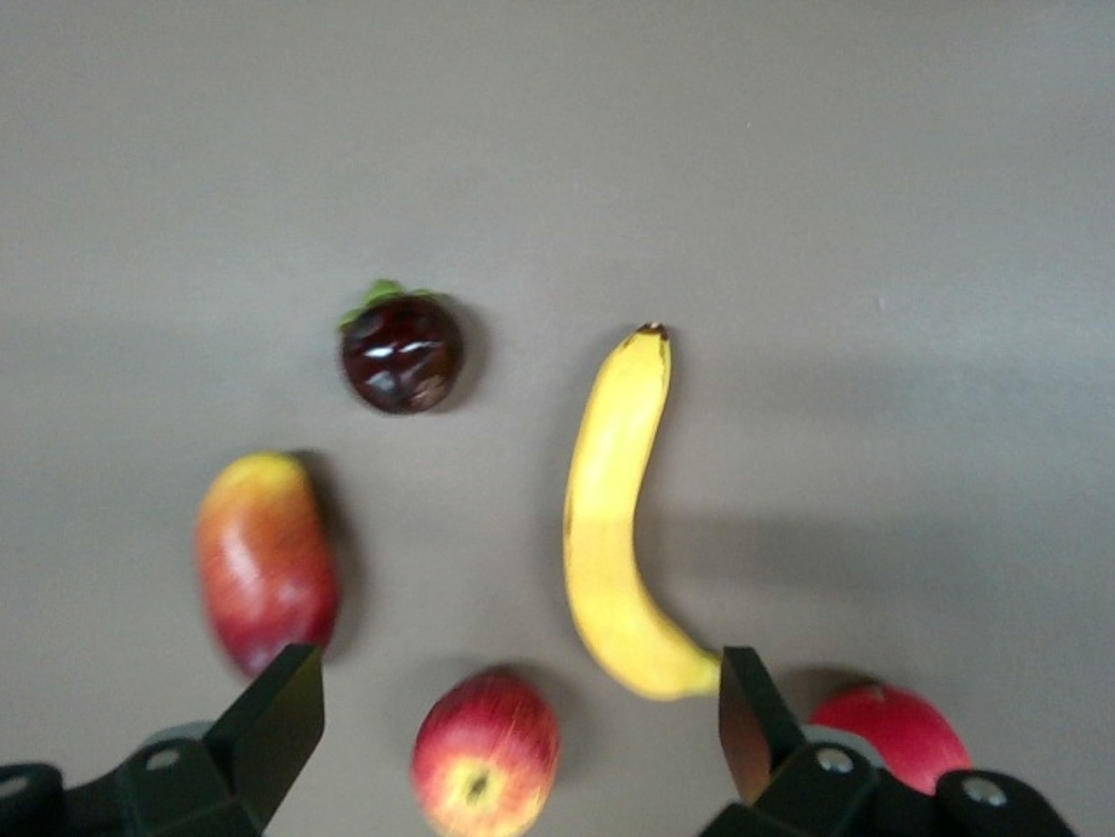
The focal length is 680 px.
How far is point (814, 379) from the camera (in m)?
0.34
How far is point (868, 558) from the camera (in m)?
0.34
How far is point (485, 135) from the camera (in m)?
0.34
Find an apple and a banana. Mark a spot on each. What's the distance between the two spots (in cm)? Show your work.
Apple: pixel (490, 740), depth ~ 31.3 cm
Banana: pixel (629, 635), depth ~ 32.2 cm
Offset in the image plane ~ 8.0 cm
Depth offset = 32.2 - 31.3 = 0.9 cm
Total distance = sqrt(offset in the image plane**2 + depth offset**2) = sqrt(8.0**2 + 0.9**2) = 8.1 cm
